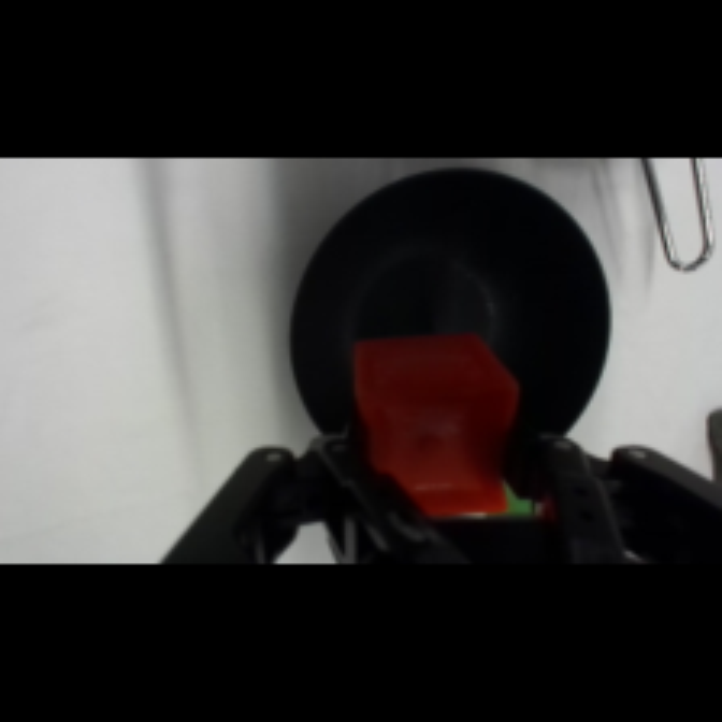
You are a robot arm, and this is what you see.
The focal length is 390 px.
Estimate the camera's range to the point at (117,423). 270 millimetres.
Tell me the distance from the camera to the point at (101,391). 265 millimetres.
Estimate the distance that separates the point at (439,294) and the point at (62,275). 244 millimetres.
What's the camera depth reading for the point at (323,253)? 203 millimetres.
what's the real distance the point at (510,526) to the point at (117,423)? 274 millimetres.
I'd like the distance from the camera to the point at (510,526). 86 millimetres.
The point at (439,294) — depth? 262 millimetres.
